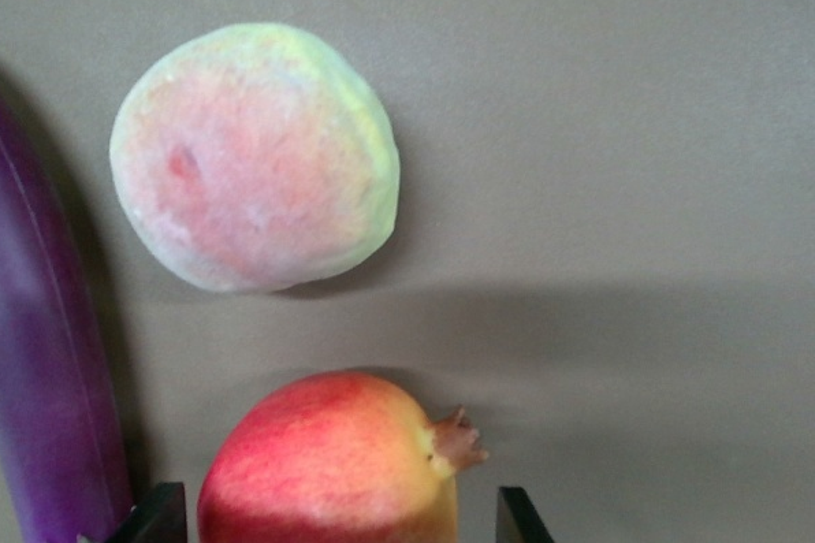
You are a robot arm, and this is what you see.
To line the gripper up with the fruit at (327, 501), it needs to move 0.1 inches to the left.
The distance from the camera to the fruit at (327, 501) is 5.2 inches.
